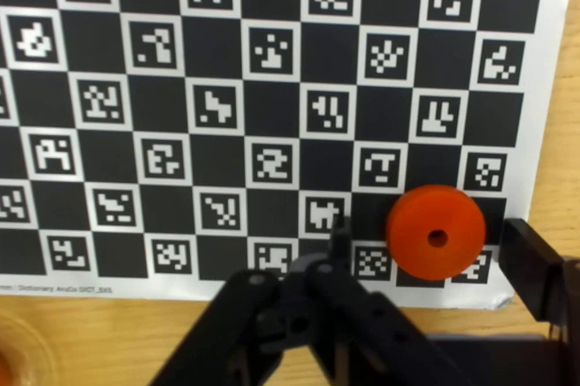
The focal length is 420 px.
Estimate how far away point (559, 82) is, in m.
0.163
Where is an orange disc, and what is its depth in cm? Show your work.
Position in the image: (438, 209)
Endpoints: (385, 232), (485, 232)
Span in pixels = 485 − 385 = 100 px
Real span ≈ 3.7 cm
Distance from the camera = focal length × real span ÷ span in pixels = 420 × 3.7 ÷ 100 = 15.5 cm
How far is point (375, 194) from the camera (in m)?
0.161
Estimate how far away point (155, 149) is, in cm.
15.5
